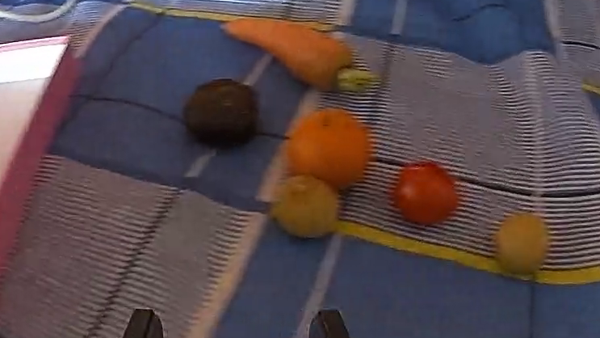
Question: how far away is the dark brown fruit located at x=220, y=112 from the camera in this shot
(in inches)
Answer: about 9.9 inches

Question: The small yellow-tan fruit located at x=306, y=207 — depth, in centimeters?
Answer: about 20.7 centimeters

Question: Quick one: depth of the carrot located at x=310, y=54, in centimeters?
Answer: about 27.1 centimeters

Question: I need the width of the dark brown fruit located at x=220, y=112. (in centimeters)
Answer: about 3.8 centimeters

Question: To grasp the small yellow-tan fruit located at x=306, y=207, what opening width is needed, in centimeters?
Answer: about 2.8 centimeters

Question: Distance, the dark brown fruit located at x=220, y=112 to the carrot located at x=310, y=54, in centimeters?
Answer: about 6.5 centimeters

